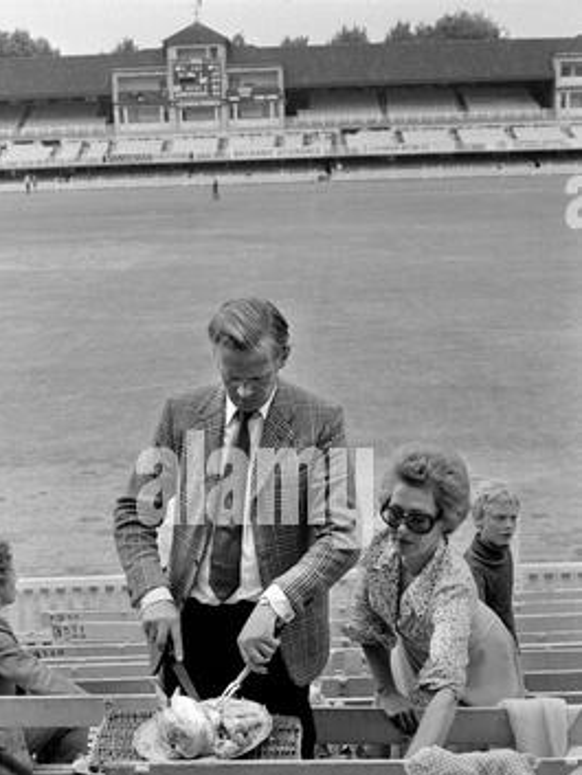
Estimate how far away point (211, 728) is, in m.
3.006
